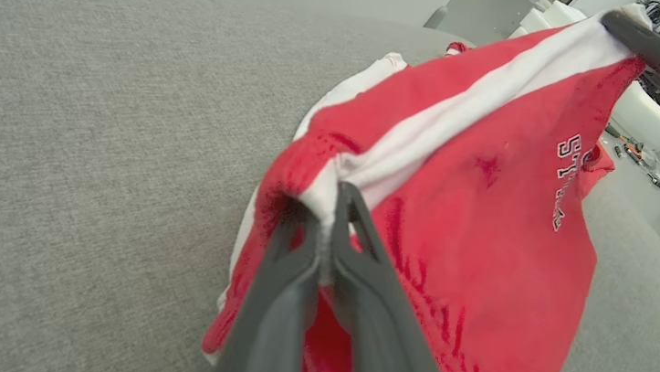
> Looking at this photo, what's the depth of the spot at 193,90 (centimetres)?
Roughly 23.1 centimetres
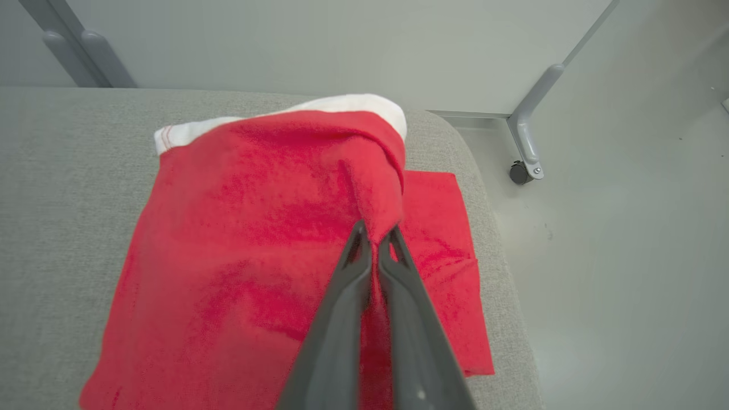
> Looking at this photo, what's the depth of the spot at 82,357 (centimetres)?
Roughly 15.8 centimetres
